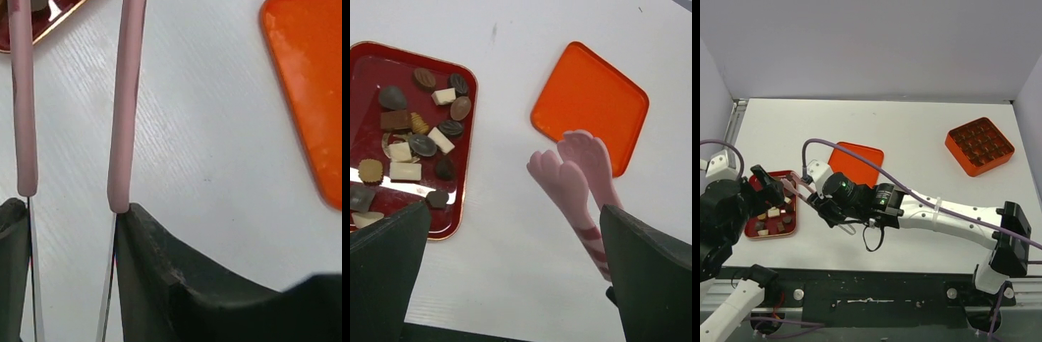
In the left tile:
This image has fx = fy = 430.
Prompt: How far does the camera sit from the spot at 98,234?
Response: I'd estimate 13.2 in.

Prompt: Depth reading at the spot at 108,238?
Response: 13.2 in from the camera.

Prompt: Report the point-to-point distance between the spot at 108,238 and the spot at 325,215.
Response: My estimate is 6.8 in.

